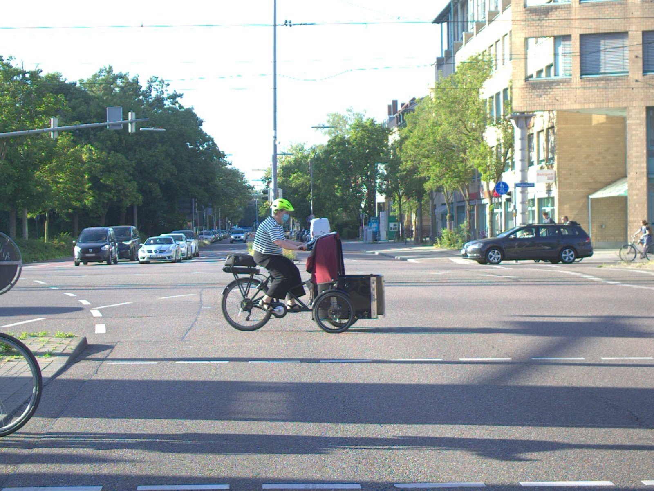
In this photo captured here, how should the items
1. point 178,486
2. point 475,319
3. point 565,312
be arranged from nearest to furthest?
point 178,486 → point 475,319 → point 565,312

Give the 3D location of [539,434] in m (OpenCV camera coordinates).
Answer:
(1.45, 1.28, 9.60)

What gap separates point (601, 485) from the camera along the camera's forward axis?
310 inches

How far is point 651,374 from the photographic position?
13.0 metres

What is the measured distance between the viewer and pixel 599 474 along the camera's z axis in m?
8.17

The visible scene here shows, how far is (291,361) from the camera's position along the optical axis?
14.0 meters

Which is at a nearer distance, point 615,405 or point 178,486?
point 178,486

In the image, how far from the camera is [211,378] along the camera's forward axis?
12537 millimetres

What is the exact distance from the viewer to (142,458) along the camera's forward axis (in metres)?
8.59

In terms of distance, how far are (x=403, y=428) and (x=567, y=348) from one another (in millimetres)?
5778

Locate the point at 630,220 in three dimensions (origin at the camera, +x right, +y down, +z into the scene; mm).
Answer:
(16619, -1349, 77182)

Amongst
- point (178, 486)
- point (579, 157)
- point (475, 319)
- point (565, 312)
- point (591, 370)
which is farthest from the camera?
point (579, 157)

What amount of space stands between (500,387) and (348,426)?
8.00 ft

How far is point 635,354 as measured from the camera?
14.5 metres

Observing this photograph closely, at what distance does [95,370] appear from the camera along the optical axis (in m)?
13.4

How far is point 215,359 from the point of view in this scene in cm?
1417

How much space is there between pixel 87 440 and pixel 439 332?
8114mm

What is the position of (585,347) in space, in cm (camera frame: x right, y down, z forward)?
(278, 109, 1512)

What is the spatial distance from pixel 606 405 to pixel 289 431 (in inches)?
109

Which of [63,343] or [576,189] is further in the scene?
[576,189]

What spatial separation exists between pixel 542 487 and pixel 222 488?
5.83 feet

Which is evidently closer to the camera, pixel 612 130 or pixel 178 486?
pixel 178 486

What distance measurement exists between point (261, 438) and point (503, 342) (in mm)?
6761
